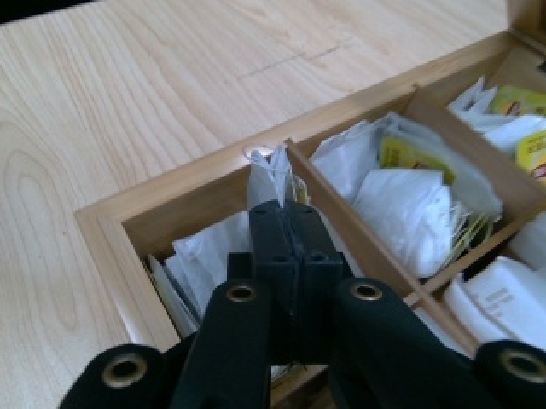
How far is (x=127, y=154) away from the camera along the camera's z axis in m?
0.23

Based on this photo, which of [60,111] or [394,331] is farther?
[60,111]

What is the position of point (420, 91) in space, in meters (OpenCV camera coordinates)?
(0.064, -0.050, 0.167)

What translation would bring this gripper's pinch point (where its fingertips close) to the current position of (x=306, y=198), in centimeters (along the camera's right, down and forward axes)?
(1.0, -0.8, 1.4)

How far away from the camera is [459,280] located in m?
0.12

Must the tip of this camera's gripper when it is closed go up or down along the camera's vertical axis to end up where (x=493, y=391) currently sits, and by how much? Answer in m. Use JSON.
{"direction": "down", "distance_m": 0.020}

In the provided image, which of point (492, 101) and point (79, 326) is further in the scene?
point (492, 101)

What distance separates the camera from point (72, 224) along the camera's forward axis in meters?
0.20

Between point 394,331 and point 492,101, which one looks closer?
point 394,331

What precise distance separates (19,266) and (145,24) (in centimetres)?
22.3

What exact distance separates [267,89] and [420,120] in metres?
0.13

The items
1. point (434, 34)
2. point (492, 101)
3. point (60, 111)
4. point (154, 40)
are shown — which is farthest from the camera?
point (434, 34)

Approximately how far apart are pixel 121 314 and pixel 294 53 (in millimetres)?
255

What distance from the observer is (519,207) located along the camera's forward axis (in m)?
0.14

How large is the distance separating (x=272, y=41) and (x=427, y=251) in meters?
0.23

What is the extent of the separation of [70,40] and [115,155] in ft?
0.44

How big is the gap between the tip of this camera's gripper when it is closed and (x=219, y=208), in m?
0.04

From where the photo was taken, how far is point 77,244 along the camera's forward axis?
18.9cm

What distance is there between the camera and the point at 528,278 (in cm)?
12.5

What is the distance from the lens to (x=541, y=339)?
116 mm

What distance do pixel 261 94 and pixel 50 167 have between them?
14.8cm

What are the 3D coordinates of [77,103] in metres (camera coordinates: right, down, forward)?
(-0.135, -0.070, 0.246)

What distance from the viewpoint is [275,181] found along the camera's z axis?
0.401 feet

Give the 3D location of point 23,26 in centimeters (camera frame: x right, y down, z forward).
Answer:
(-20.5, -14.6, 28.8)

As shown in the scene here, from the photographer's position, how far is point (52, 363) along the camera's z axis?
0.513ft

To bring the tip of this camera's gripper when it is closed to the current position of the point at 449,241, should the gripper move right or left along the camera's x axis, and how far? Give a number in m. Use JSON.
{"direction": "right", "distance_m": 0.060}

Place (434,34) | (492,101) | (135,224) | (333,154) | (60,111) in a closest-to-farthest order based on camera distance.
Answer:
(135,224) → (333,154) → (492,101) → (60,111) → (434,34)
